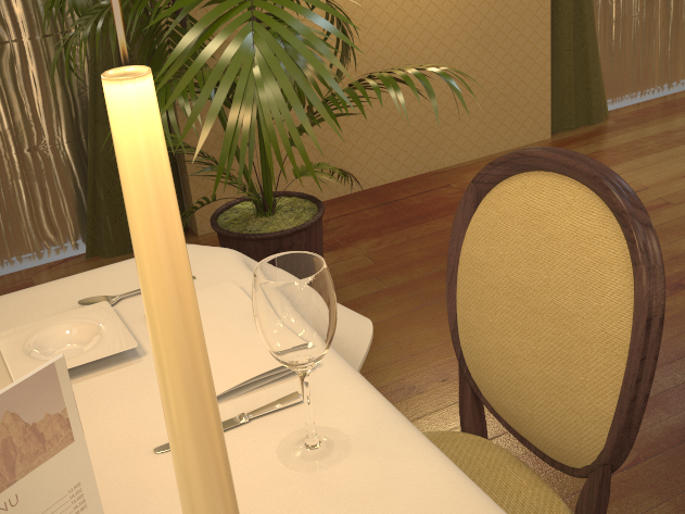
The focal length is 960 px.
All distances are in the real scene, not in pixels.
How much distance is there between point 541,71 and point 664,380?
1.97 m

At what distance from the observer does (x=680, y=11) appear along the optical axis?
4.56 meters

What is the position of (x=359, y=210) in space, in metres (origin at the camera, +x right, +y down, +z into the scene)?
(0.07, -0.18, 3.68)

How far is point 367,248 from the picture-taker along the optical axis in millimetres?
3358

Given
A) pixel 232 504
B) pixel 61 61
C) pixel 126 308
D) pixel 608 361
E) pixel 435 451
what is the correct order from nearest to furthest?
1. pixel 232 504
2. pixel 435 451
3. pixel 608 361
4. pixel 126 308
5. pixel 61 61

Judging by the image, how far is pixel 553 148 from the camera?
1334 millimetres

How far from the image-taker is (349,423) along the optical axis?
1.12 meters

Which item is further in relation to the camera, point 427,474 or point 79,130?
point 79,130

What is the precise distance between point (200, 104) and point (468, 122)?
214 centimetres

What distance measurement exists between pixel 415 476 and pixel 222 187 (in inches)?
104

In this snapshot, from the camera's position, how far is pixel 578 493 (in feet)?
6.87

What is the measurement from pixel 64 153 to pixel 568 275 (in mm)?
2542

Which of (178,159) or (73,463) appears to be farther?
(178,159)

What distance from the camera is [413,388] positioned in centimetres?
254

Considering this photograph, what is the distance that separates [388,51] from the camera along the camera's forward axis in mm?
3702

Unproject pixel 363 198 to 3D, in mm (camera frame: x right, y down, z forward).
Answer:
(82, -230, 3785)

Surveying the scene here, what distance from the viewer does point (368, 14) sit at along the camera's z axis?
3609 mm

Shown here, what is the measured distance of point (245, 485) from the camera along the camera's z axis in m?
1.04

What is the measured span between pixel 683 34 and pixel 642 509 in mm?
3228

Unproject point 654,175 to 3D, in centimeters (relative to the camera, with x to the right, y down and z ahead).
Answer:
(122, -32, 372)

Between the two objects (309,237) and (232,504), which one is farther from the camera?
(309,237)

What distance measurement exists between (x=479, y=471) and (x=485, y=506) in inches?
18.5

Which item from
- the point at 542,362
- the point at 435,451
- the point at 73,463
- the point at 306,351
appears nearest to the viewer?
the point at 73,463
